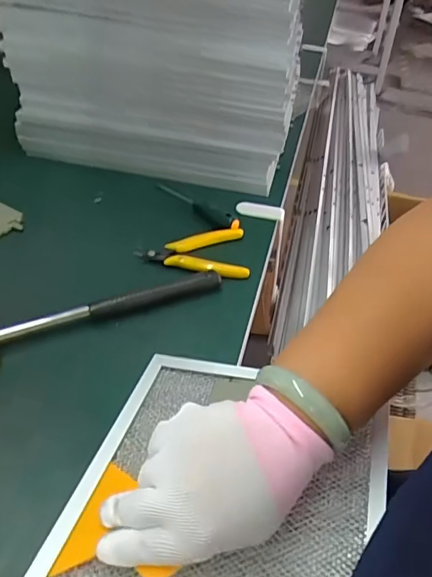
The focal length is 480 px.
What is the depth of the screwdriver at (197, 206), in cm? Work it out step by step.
Opposite edges: (157, 186), (239, 224)
True size across the view: about 11.3 cm
Size in pixels = sqrt((239 - 157)^2 + (224 - 186)^2) = 90 px
Distance = focal length * true size / size in pixels = 480 * 11.3 / 90 = 60.3 cm
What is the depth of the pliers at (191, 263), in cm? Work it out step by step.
Opposite edges: (135, 252), (241, 238)
True size across the view: about 12.0 cm
Size in pixels = sqrt((241 - 135)^2 + (252 - 238)^2) = 107 px
Distance = focal length * true size / size in pixels = 480 * 12.0 / 107 = 53.8 cm
